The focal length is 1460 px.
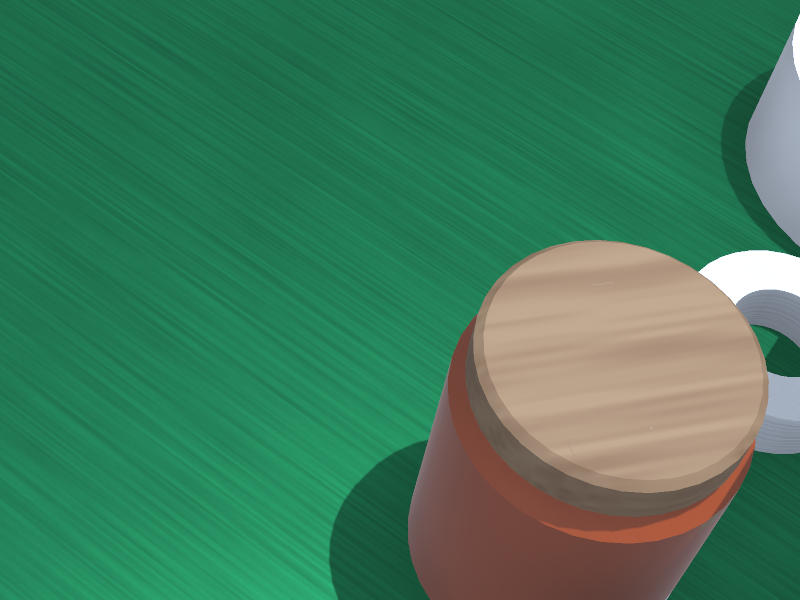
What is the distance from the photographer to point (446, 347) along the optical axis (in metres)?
0.444

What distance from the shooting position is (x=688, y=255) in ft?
1.565

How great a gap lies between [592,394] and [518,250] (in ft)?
0.498

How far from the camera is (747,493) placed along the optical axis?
427 millimetres

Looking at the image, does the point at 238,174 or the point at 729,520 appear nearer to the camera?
the point at 729,520

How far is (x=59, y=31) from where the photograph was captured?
50.0cm

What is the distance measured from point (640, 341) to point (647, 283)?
0.017 m

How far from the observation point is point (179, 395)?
42.2cm

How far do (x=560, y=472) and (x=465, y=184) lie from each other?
18.7 centimetres

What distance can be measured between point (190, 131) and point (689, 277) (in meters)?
0.199

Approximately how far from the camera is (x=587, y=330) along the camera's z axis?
33.2 centimetres

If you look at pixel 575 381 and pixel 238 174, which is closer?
pixel 575 381

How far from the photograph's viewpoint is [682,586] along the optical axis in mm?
407

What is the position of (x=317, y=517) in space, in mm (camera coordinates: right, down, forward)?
(-23, 60, 405)

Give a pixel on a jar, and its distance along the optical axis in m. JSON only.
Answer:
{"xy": [587, 430], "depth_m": 0.316}

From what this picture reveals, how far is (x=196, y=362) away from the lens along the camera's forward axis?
1.408 ft

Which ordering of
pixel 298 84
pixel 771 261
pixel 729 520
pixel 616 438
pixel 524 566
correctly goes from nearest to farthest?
pixel 616 438 < pixel 524 566 < pixel 729 520 < pixel 771 261 < pixel 298 84

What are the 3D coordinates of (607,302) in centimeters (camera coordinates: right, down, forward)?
(4.8, 0.1, 33.7)
